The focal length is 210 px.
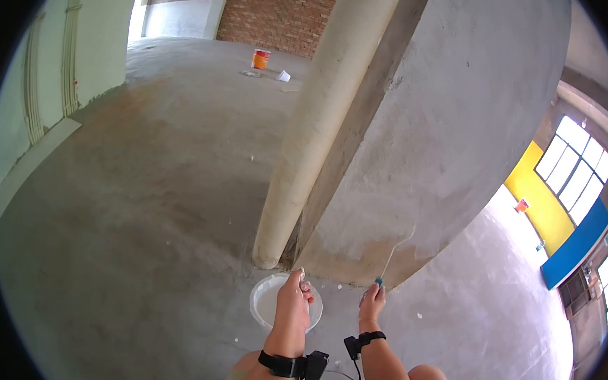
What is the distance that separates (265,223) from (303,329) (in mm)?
380

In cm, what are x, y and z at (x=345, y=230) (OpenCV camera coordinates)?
(12.7, 12.4, 64.2)

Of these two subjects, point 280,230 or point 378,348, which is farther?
point 280,230

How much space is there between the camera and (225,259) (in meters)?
0.786

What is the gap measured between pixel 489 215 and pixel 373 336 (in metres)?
2.701

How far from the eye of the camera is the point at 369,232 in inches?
25.07

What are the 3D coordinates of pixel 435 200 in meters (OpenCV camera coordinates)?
(0.373, 0.029, 0.525)

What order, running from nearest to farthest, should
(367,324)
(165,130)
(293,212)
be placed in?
(367,324)
(293,212)
(165,130)

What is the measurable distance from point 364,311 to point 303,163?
407 mm

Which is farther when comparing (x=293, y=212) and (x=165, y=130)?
(x=165, y=130)

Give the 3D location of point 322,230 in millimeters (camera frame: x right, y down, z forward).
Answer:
(56, 127, 655)

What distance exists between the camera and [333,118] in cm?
41.5

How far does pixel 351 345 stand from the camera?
0.440m

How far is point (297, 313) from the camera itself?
11.98 inches

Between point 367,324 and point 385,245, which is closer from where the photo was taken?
point 367,324

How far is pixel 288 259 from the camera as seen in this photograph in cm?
85.6

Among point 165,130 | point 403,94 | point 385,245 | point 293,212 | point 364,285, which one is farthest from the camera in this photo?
point 165,130

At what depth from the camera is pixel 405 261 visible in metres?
0.709

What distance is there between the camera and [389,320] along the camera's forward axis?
779 mm

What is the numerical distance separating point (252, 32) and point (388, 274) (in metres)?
7.182

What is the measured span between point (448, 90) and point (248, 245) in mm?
864

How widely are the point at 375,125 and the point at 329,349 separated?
76.7 centimetres

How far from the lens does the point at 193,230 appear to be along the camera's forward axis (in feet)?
2.673
